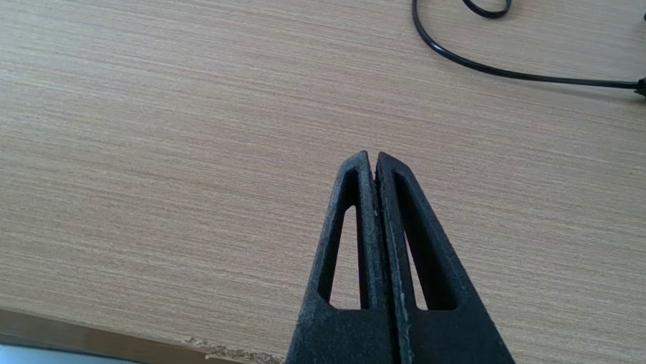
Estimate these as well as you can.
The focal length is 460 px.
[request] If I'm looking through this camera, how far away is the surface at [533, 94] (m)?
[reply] 0.296 m
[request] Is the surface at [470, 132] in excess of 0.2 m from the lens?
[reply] yes
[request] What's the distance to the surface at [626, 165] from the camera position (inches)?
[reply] 10.4 in
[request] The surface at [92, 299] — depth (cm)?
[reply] 19.2 cm
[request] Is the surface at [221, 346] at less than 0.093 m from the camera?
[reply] no
